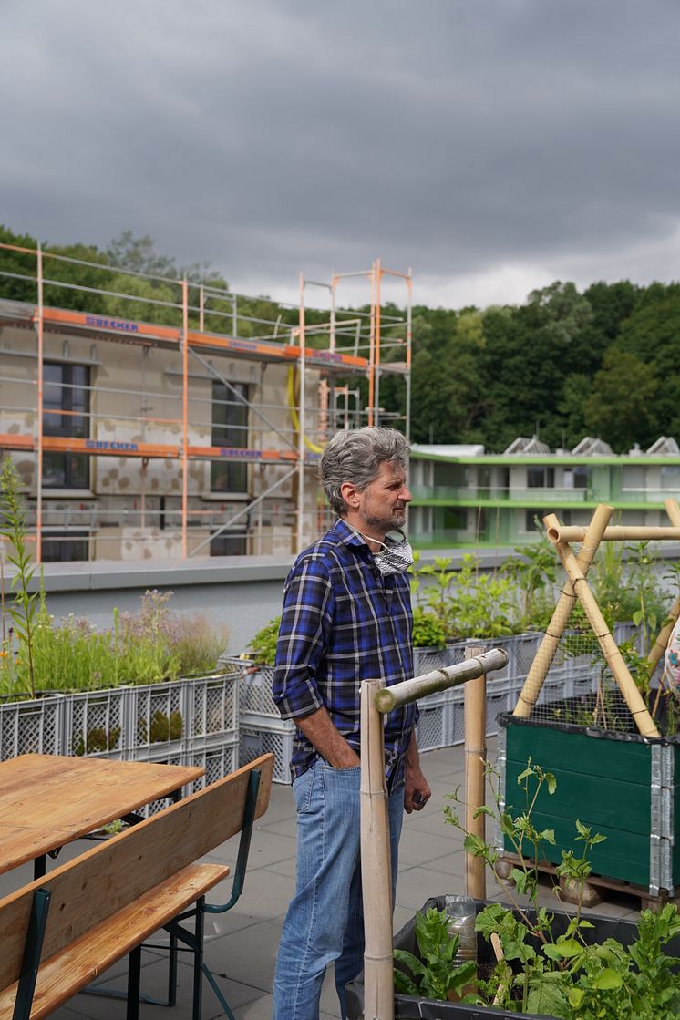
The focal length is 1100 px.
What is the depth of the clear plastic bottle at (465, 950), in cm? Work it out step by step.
Edges: (458, 895), (463, 997)
True size ≈ 27.0 cm
Size in pixels = √((463 - 458)² + (997 - 895)²) = 102 px
Depth = focal length · true size / size in pixels = 1100 · 27.0 / 102 = 291.2 cm
